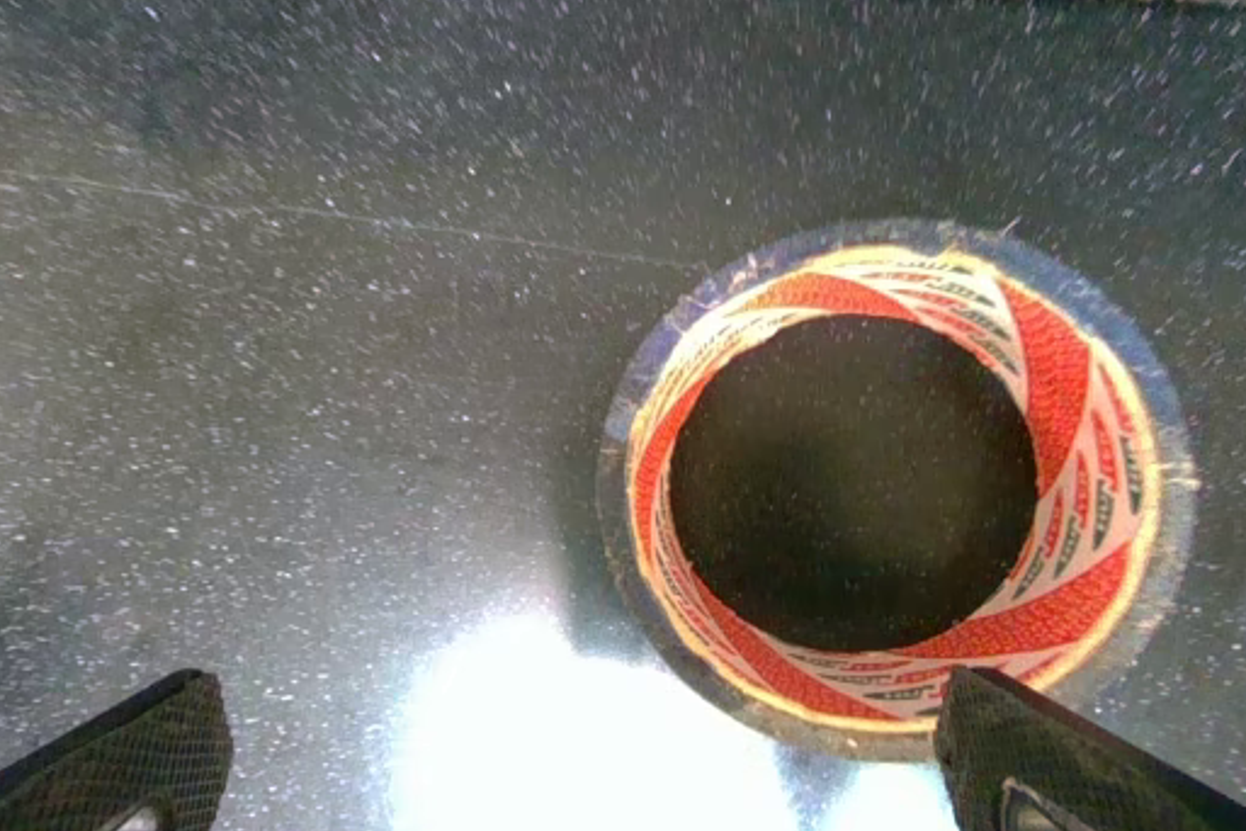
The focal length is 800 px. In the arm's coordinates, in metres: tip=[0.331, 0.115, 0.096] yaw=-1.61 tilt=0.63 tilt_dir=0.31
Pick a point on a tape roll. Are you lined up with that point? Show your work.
Tape roll: pixel (941, 275)
Spot straight below the gripper: (637, 638)
Gap right in the picture ≈ 0.050 m
Gap up in the picture ≈ 0.062 m
Picture right, in the arm's axes = (cos(yaw), sin(yaw)) = (cos(-1.61), sin(-1.61)) = (-0.039, -0.999)
Picture up, in the arm's axes = (-sin(yaw), cos(yaw)) = (0.999, -0.039)
Move = gap right × picture right + gap up × picture up = 0.050 × (-0.039, -0.999) + 0.062 × (0.999, -0.039) = (0.060, -0.052) m
Goal = tip + move = (0.331, 0.115) + (0.060, -0.052) = (0.391, 0.063) m
Distance to move = √(0.060² + (-0.052)²) = 0.079 m
Lined up (within 0.02 m)? 0.079 ≥ 0.02, so no
